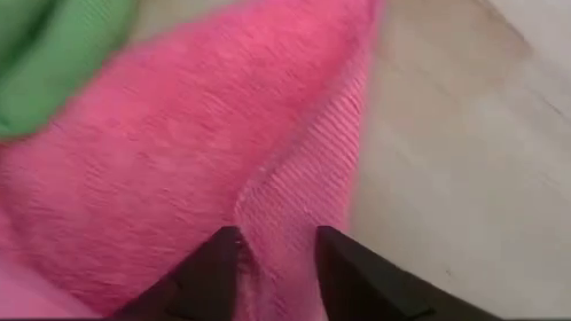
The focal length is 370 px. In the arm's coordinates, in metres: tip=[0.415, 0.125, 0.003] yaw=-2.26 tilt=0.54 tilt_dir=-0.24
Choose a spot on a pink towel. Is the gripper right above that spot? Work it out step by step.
Pink towel: pixel (278, 256)
Where the gripper would land: (285, 238)
Error right in the picture: about -0.002 m
Error up in the picture: about -0.005 m
Picture right, in the arm's axes = (cos(yaw), sin(yaw)) = (cos(-2.26), sin(-2.26)) = (-0.636, -0.772)
Picture up, in the arm's axes = (-sin(yaw), cos(yaw)) = (0.772, -0.636)
Move = error right * picture right + error up * picture up = -0.002 * (-0.636, -0.772) + (-0.005) * (0.772, -0.636) = (-0.003, 0.005) m
Target = tip + move = (0.415, 0.125) + (-0.003, 0.005) = (0.412, 0.130) m
Distance to move = sqrt((-0.003)^2 + 0.005^2) = 0.006 m
Lined up (within 0.02 m)? 0.006 < 0.02, so yes
